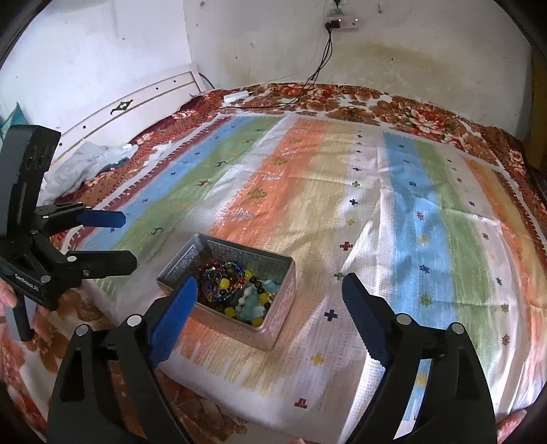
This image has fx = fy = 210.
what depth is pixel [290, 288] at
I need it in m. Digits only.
0.223
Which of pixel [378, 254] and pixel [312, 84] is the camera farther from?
pixel [312, 84]
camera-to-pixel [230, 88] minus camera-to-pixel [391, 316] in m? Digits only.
1.028
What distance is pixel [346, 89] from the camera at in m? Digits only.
0.842
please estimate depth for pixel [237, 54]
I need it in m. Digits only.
0.940
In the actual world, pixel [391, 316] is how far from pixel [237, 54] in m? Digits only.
1.386
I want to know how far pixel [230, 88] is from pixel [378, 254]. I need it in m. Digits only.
1.274
